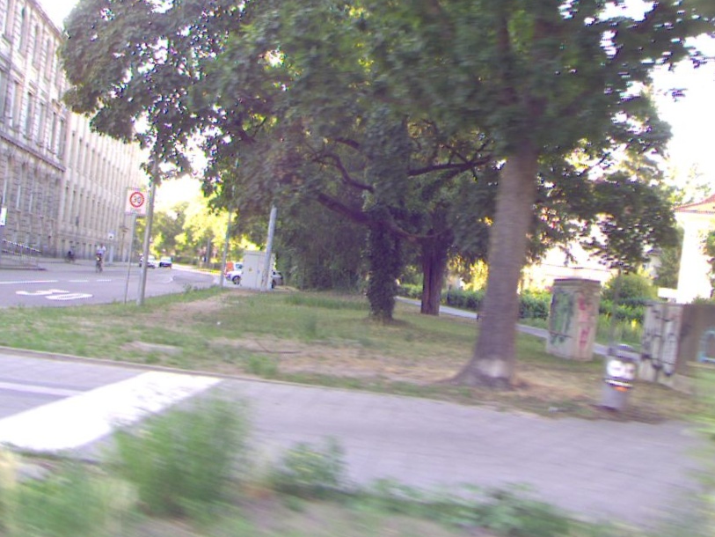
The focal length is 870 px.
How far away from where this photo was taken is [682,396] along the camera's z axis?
519 inches

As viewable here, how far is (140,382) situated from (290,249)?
64.2 meters

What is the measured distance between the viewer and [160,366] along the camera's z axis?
10951 millimetres

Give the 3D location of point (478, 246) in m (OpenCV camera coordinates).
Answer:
(2.25, -0.37, 16.09)

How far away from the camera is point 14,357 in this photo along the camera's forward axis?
1061 cm

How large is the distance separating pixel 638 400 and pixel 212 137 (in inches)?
563

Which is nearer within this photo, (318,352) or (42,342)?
(42,342)

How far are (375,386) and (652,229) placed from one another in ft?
34.8

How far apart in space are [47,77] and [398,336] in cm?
4997

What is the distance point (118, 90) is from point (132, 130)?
4.79m

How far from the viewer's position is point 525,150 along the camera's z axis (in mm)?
11057

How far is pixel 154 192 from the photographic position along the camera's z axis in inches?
906

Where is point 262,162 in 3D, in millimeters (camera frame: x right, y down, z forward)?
(-1942, -2070, 17877)

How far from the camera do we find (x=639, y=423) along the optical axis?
1018 cm

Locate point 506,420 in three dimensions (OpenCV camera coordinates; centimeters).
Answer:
(162, 159, 936)

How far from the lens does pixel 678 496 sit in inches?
257

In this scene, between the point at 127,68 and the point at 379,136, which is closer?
the point at 379,136

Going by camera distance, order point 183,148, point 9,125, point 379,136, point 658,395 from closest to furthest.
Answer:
1. point 658,395
2. point 379,136
3. point 183,148
4. point 9,125

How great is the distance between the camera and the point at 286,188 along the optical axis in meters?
17.0

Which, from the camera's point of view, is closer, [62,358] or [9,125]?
[62,358]

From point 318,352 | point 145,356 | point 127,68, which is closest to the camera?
point 145,356

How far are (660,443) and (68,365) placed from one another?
686 centimetres

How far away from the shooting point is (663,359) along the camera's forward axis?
48.7 ft
